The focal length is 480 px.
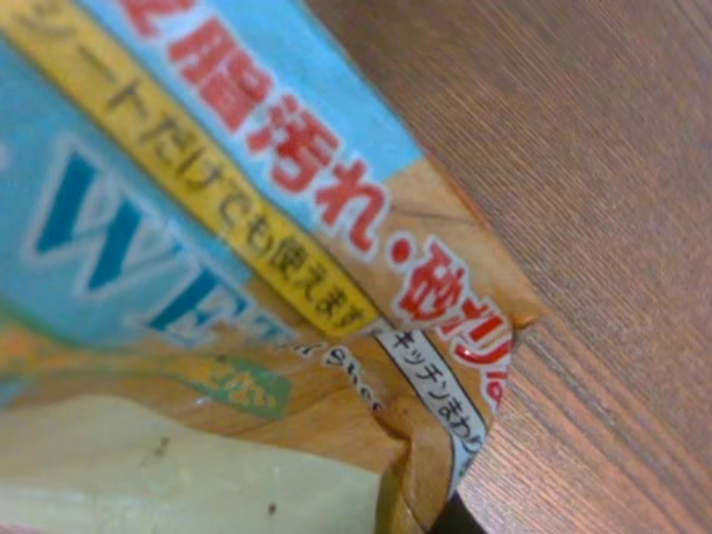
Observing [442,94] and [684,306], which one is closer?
[442,94]

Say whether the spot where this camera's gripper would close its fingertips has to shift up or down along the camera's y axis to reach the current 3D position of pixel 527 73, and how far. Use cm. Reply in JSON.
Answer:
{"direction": "up", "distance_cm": 11.4}

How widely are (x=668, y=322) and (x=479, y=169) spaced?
0.111m

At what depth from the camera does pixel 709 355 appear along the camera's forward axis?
0.213m

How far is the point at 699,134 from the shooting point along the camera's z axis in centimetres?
20.8

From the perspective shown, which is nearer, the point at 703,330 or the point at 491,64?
the point at 491,64

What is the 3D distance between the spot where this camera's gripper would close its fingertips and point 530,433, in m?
0.132

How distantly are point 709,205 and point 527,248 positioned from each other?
92mm

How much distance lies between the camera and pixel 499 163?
194 millimetres

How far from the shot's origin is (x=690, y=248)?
209mm

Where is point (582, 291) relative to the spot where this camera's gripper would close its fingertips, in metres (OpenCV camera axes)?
(0.094, -0.024, 0.106)

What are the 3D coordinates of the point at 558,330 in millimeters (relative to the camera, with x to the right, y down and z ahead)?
(85, 27, 200)

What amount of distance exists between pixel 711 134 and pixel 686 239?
0.160ft

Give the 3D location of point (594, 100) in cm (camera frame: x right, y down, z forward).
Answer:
(10.1, -7.1, 19.9)

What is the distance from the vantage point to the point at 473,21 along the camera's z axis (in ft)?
0.623

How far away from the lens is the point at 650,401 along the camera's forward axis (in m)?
0.209

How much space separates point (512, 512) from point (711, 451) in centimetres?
10.0

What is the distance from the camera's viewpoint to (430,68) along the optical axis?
18.8cm

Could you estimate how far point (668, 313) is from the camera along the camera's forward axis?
0.208 m

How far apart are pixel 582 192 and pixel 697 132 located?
0.210 feet

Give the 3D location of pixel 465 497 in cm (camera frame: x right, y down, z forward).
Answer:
(4.5, 9.5, 19.7)

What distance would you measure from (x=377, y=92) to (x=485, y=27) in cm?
5.3

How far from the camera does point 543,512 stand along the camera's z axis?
20.2 centimetres
